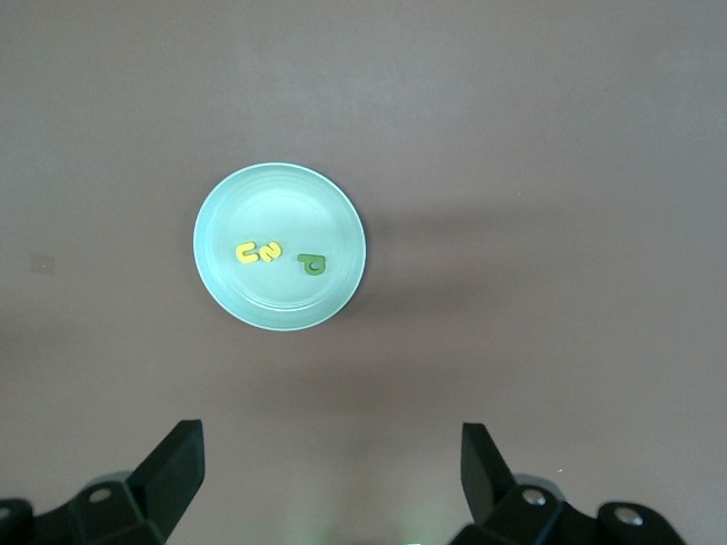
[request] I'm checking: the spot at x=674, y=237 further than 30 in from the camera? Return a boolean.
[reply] False
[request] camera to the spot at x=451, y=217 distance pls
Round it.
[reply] 52 cm
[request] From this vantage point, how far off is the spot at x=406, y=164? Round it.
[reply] 51 cm
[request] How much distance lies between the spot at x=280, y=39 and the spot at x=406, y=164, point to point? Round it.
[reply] 19 cm
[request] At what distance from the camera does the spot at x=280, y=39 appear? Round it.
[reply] 47 cm
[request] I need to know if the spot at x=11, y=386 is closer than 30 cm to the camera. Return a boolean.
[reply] False
